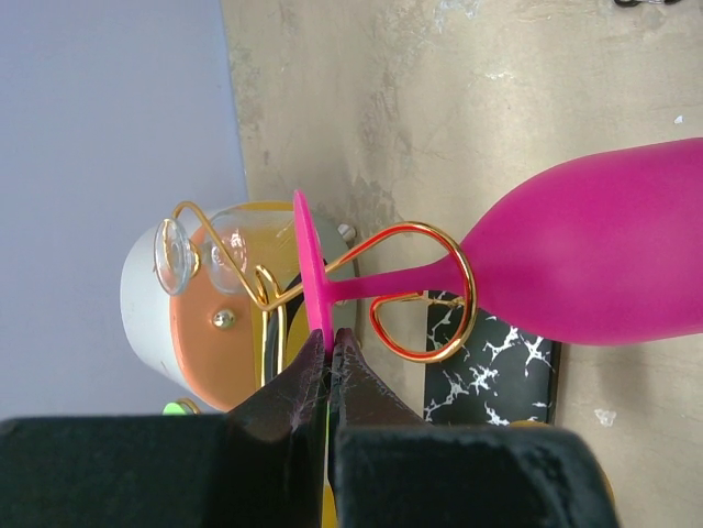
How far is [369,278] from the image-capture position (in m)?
0.155

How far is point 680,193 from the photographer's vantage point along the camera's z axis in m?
0.137

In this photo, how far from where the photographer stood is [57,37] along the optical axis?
23.64 inches

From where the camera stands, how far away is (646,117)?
0.337 metres

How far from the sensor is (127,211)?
0.635 meters

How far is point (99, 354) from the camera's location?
1.923ft

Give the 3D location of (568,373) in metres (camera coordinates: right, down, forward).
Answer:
(0.199, 0.099, 0.399)

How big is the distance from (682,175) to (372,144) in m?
0.425

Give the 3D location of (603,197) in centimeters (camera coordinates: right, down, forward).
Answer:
(8.3, -2.4, 14.2)

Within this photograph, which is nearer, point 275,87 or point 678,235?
point 678,235

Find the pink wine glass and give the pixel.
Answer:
(604, 253)

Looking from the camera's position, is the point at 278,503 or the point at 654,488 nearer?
the point at 278,503

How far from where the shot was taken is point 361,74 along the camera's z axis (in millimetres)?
538

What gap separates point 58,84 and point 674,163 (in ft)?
2.387

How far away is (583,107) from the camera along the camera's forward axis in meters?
0.367

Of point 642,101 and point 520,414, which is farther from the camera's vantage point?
point 520,414

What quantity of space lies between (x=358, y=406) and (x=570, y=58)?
402mm

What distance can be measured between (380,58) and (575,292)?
18.00 inches
